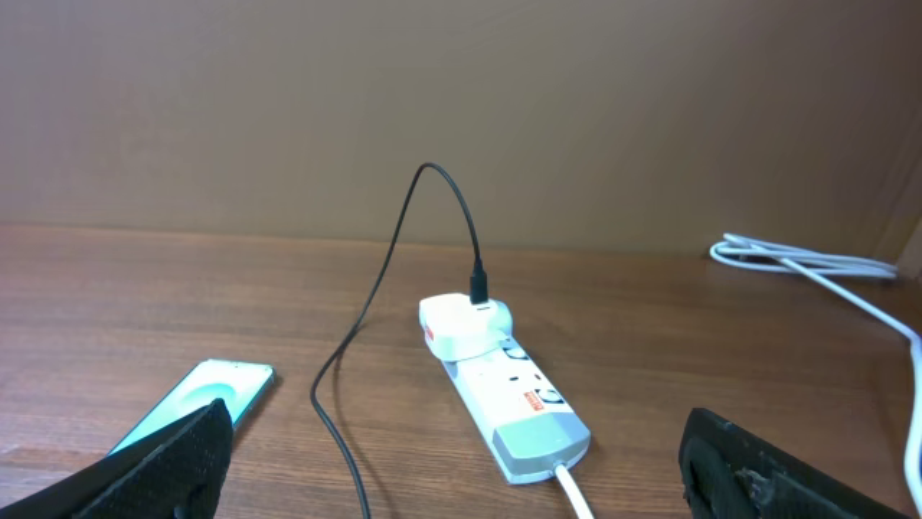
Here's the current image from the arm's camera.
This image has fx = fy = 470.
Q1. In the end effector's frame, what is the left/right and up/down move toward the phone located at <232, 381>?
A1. 179 mm to the left / 171 mm down

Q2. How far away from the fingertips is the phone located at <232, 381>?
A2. 332 mm

